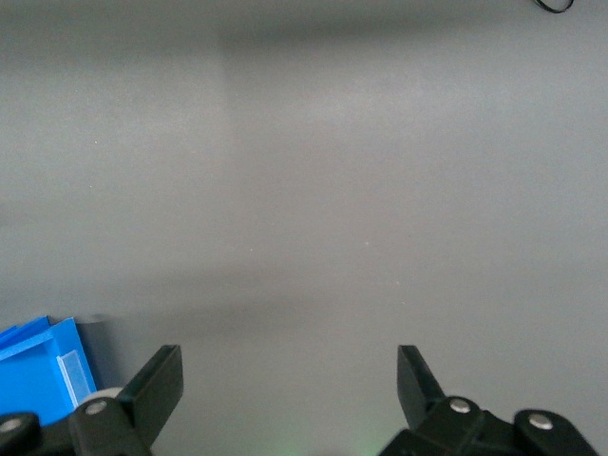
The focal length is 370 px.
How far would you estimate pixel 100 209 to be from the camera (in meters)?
0.593

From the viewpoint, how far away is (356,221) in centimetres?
60.1

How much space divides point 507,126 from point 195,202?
1.668 ft

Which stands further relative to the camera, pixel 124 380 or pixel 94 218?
pixel 124 380

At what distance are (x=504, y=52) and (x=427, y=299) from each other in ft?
1.331

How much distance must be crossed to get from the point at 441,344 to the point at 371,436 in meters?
0.224

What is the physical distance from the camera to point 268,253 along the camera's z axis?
0.611 meters

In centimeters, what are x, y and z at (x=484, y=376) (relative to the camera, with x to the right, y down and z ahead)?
(32.2, 26.8, 66.2)

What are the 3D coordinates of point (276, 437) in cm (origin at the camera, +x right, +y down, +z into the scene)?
(-5.6, 39.1, 68.5)

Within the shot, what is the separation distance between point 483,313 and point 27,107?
0.813 m

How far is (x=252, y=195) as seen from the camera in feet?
1.937

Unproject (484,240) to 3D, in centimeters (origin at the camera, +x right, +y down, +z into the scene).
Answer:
(29.5, 1.9, 60.9)

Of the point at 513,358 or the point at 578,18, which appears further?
the point at 513,358

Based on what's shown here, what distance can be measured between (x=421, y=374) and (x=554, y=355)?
2.279 ft

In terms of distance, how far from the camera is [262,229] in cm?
60.2

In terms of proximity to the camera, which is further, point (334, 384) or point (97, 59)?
point (334, 384)

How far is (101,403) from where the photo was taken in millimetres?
110

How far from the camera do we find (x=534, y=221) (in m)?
0.603

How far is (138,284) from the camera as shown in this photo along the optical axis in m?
0.621

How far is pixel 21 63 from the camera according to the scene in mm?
545

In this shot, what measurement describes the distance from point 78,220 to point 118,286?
125 millimetres
